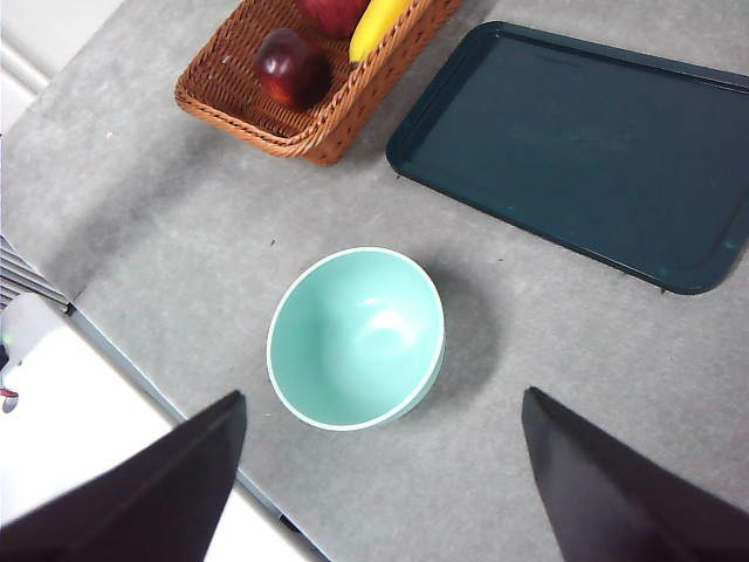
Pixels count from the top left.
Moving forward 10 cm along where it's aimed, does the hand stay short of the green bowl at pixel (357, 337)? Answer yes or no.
Yes.
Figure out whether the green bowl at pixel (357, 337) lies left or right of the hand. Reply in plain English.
Compared with the jaws, the green bowl at pixel (357, 337) is off to the left.
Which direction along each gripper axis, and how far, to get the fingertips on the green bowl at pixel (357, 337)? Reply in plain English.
Measured from the fingertips in the tool frame, the green bowl at pixel (357, 337) lies 2.0 cm left, 10.7 cm down and 23.9 cm forward.
